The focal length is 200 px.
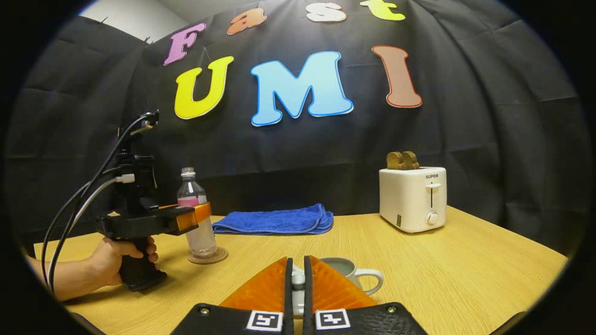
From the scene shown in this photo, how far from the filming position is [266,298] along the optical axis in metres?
0.08

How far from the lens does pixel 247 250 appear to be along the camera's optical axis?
0.40 metres

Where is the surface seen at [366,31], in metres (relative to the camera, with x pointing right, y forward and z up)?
(0.313, 0.651, 0.706)

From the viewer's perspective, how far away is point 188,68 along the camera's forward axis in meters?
0.77

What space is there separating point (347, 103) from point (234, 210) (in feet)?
2.02

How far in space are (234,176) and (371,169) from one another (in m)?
0.49

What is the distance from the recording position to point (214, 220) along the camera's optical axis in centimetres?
67.3

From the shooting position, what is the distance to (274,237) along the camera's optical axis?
1.575ft

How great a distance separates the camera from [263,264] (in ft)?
1.06

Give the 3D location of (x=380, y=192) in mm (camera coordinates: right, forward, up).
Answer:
(259, 576, -88)

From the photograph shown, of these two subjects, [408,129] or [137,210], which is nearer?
[137,210]

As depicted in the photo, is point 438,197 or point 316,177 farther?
point 316,177

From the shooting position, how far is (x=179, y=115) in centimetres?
73.6

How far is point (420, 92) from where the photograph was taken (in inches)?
23.51

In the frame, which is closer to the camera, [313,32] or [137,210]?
[137,210]

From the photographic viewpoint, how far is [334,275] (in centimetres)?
10.5

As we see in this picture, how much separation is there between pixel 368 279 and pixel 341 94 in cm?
64.2

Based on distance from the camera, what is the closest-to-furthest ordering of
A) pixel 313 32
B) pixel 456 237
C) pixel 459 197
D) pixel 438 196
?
1. pixel 456 237
2. pixel 438 196
3. pixel 459 197
4. pixel 313 32

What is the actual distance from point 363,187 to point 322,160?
172 millimetres

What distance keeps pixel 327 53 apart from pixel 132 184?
80.7 cm

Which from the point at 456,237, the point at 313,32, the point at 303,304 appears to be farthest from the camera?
the point at 313,32

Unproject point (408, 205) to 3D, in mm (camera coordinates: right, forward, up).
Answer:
(250, 389, -96)

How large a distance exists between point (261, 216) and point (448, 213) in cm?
59.9
